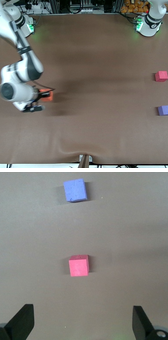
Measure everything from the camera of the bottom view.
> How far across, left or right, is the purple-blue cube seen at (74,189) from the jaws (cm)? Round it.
5 cm left.
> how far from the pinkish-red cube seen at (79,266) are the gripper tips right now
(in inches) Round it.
16 in.
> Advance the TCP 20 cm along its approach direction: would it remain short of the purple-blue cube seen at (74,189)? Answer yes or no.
Yes.
